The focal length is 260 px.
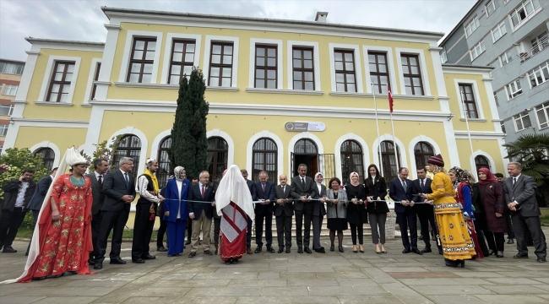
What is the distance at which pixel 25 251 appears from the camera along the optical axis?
6.48 m

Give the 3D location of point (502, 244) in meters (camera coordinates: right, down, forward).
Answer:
(4.98, 2.01, 5.64)

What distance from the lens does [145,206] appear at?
5.19 meters

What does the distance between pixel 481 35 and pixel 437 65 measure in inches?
609

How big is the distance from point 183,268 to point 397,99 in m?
12.0

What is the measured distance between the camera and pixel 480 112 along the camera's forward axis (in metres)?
14.3

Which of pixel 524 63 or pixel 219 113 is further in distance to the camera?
pixel 524 63

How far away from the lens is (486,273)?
413 cm

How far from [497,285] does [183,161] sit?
845cm

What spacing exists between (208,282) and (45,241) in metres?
2.70

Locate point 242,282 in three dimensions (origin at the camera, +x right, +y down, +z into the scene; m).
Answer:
(-0.44, 1.80, 3.57)

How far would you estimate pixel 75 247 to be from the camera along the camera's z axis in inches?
166

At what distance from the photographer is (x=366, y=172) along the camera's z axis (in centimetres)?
1129

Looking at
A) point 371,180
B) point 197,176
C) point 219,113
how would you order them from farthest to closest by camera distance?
point 219,113
point 197,176
point 371,180

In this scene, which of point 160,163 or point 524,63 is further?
point 524,63

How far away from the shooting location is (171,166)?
366 inches

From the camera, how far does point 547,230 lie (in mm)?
9938

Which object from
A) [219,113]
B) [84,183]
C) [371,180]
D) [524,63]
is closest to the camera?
[84,183]

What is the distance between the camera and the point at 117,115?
441 inches

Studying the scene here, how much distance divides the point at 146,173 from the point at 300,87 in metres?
8.91

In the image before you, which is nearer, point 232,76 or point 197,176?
point 197,176

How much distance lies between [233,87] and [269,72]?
1972 millimetres

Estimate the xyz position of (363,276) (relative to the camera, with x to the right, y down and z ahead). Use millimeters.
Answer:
(1337, 1869, 3883)
